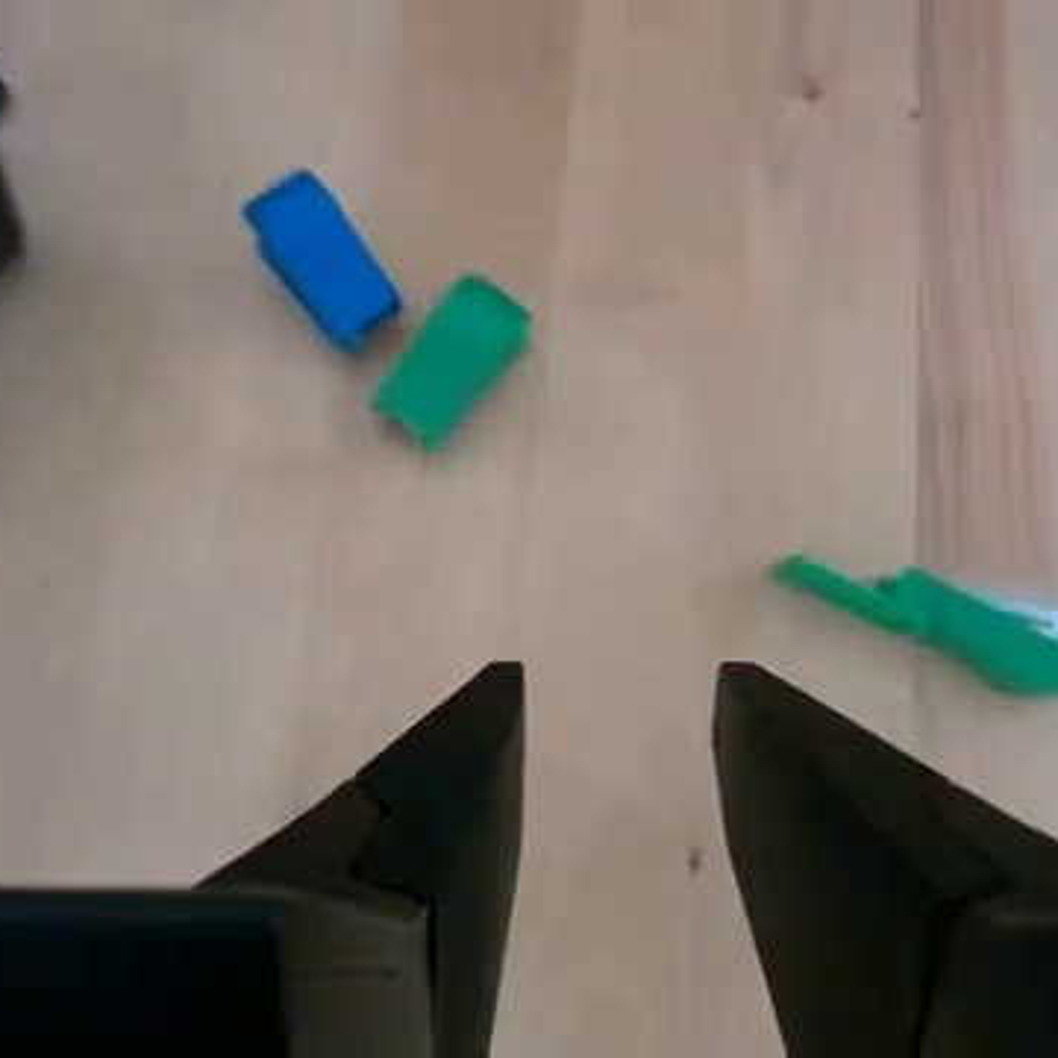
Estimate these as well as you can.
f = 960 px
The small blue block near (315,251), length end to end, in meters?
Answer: Approx. 0.039 meters
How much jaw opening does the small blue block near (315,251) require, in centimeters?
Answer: Approx. 1.9 centimeters
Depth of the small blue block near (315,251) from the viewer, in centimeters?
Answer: Approx. 21.5 centimeters
